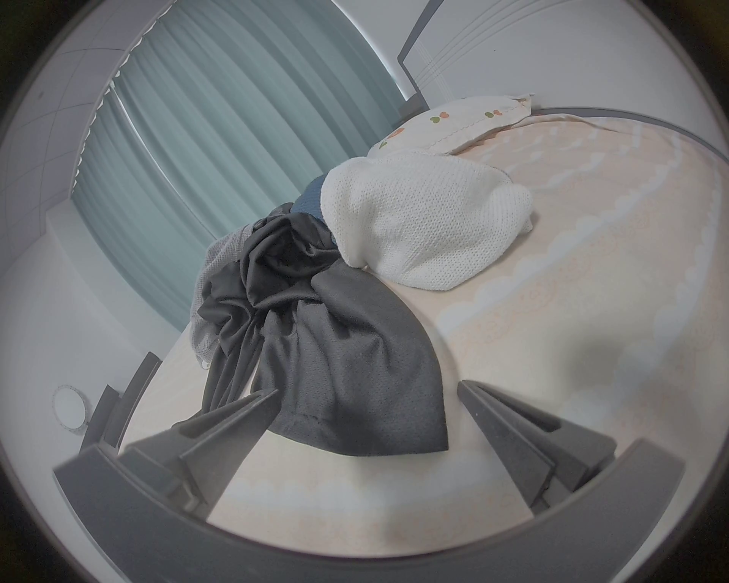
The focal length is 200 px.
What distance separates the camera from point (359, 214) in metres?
0.125

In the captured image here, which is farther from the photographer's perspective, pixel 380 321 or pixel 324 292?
pixel 324 292

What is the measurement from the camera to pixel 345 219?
0.417ft

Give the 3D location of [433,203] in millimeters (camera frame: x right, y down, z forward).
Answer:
(43, -55, 110)

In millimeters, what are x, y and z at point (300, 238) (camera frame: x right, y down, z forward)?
(-68, -56, 199)

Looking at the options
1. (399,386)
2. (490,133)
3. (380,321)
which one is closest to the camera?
(399,386)

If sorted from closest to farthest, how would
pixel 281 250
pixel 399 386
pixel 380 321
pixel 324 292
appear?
pixel 399 386, pixel 380 321, pixel 324 292, pixel 281 250

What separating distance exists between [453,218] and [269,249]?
0.566 ft

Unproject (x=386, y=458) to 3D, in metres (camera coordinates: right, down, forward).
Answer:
(0.010, 0.072, 0.069)

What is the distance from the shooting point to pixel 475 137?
315mm

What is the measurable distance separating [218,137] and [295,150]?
0.582 meters

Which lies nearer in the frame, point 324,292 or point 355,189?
point 355,189

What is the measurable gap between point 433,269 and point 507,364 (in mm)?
72

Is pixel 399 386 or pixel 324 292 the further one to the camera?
pixel 324 292

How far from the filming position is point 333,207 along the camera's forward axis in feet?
0.392

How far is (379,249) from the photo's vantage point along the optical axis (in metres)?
0.144

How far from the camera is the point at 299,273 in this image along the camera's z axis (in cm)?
20.0

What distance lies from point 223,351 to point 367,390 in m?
0.200

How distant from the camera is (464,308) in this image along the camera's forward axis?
104 millimetres

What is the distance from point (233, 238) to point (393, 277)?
0.274 m

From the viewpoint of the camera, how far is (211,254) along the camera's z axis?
0.269m

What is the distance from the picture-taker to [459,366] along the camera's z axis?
83 mm

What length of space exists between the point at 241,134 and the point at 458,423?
1.635 m
